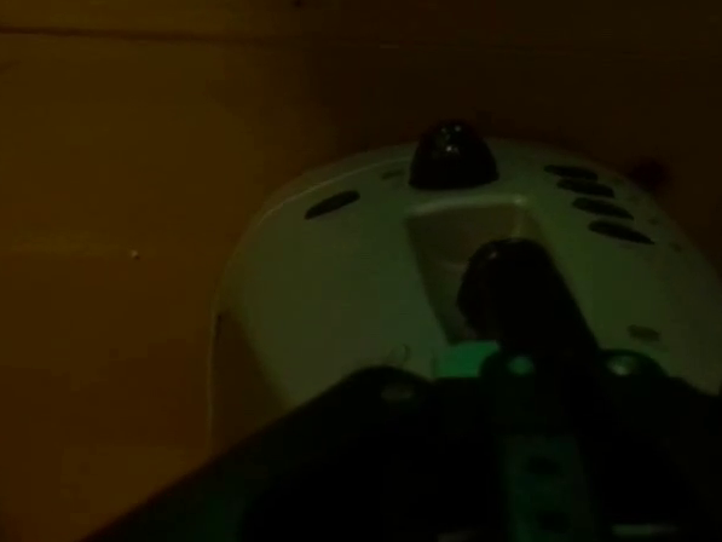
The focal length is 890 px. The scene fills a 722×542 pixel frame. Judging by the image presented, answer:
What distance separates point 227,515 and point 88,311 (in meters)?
0.244

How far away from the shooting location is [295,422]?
0.115 m

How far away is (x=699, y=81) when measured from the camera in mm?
305

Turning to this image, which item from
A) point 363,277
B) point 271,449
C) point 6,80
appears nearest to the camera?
point 271,449

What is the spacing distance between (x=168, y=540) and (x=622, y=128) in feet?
0.838

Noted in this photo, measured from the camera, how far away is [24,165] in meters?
0.304

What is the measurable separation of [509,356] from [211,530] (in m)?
0.055

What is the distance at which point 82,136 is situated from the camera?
0.991 ft

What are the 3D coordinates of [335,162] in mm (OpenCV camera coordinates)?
(-9, -38, 308)

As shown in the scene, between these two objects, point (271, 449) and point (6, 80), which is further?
point (6, 80)

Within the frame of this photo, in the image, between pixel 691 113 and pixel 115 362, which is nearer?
pixel 691 113

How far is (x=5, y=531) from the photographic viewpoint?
35.6 cm

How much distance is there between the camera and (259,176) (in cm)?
31.0

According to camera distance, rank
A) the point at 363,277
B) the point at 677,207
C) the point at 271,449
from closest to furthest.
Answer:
the point at 271,449, the point at 363,277, the point at 677,207

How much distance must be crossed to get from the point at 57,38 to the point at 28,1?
0.047 ft

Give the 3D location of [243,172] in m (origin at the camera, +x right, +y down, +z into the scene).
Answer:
(-0.041, -0.035, 0.309)

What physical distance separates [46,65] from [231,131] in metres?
0.064

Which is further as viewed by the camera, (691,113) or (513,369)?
(691,113)

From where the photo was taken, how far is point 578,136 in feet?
1.018

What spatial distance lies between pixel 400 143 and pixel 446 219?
3.31 inches

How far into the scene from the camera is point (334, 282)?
0.209 meters

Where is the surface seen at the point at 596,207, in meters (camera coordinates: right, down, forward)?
(0.062, -0.017, 0.231)

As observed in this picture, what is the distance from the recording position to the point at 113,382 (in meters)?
0.336
